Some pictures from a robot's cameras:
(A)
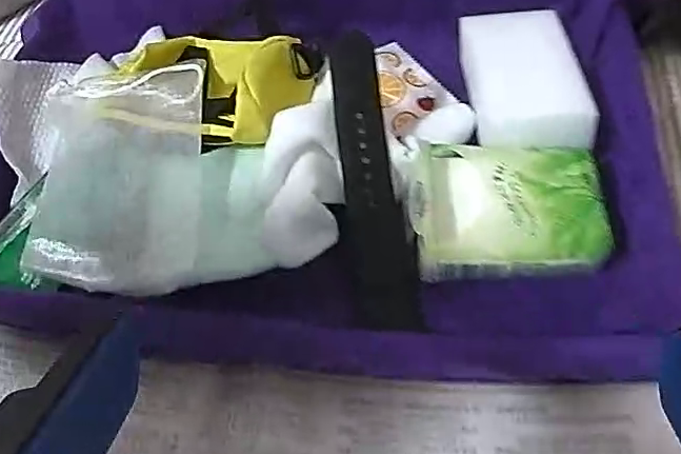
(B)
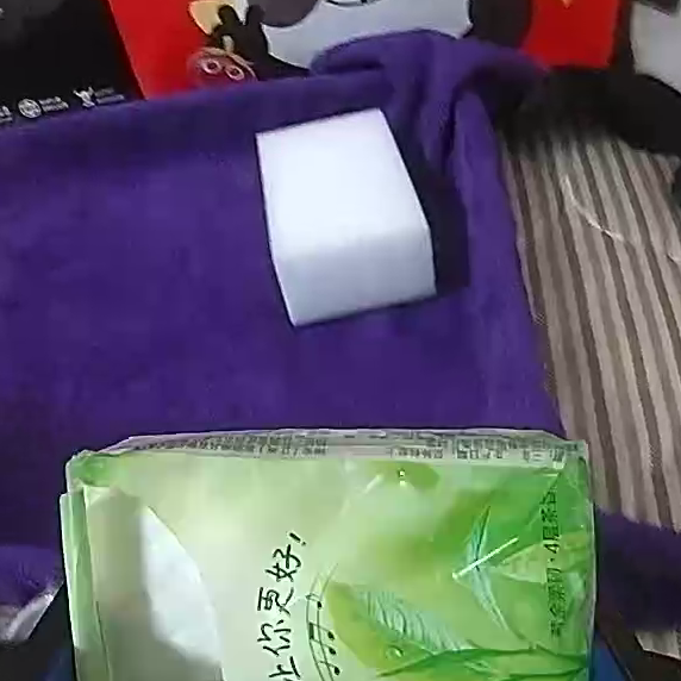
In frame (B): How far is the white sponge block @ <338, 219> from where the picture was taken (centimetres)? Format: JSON {"value_cm": 23.0}
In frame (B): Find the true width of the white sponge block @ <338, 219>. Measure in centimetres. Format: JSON {"value_cm": 5.0}
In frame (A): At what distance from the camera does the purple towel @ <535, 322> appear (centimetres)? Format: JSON {"value_cm": 24.2}
